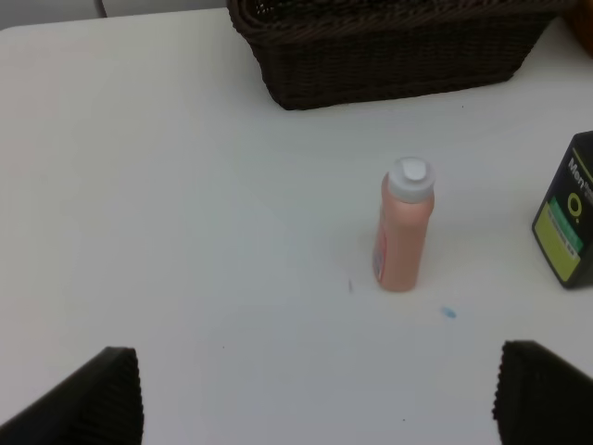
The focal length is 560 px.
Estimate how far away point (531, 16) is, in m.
0.497
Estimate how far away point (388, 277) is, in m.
0.406
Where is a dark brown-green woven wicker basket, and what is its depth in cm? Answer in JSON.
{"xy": [326, 53], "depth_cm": 50.4}
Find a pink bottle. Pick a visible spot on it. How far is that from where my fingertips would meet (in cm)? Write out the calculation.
Where the fingertips would meet: pixel (317, 363), depth ≈ 12.4 cm
Pink bottle: pixel (406, 187), depth ≈ 34.2 cm
Forward = object depth − fingertip depth = 34.2 − 12.4 = 21.8 cm
Right of the fingertips ≈ 6.0 cm
Down from the fingertips ≈ -5.3 cm
Distance = √(forward² + right² + down²) = √(21.8² + 6.0² + (-5.3)²) = 23.2 cm
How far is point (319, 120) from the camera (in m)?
0.553
